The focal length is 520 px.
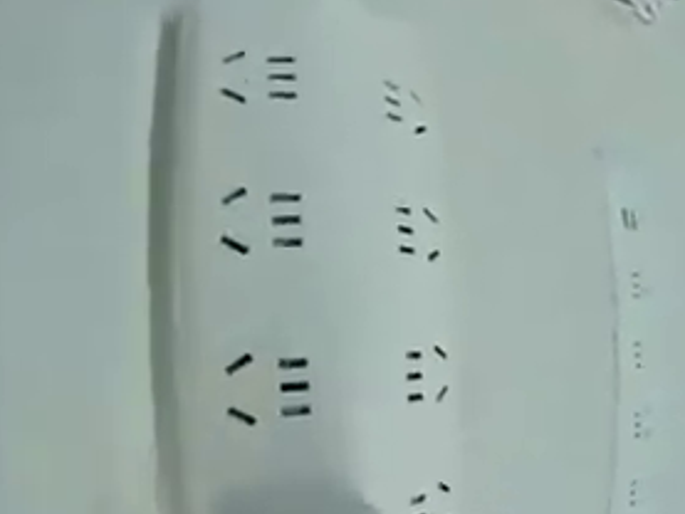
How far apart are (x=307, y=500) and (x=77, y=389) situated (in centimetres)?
7.4

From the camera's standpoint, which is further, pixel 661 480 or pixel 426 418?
pixel 661 480

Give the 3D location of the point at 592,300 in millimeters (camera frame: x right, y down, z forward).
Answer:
(136, 20, 261)

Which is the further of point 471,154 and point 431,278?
point 471,154

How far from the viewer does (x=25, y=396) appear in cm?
12.6

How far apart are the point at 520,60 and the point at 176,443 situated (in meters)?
0.26

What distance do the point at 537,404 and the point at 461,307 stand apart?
6.6cm

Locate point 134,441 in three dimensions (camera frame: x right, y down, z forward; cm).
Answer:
(-6.2, 5.4, 14.0)

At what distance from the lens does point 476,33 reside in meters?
0.25

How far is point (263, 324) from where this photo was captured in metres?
0.14

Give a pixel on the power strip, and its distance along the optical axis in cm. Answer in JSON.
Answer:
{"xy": [295, 278], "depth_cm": 14.3}

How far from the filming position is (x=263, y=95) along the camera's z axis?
0.15 metres

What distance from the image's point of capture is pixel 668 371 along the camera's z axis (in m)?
0.30

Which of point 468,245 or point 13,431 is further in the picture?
point 468,245

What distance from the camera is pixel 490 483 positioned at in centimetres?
20.4

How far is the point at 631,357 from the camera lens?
0.28 m

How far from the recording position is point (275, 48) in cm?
15.7

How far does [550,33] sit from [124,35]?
253 millimetres
